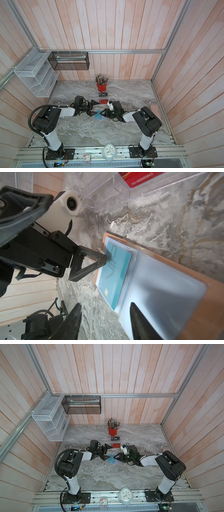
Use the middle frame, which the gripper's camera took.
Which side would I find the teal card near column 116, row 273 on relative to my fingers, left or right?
Easy: right.
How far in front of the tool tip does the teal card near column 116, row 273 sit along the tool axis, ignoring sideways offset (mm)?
50 mm or so.
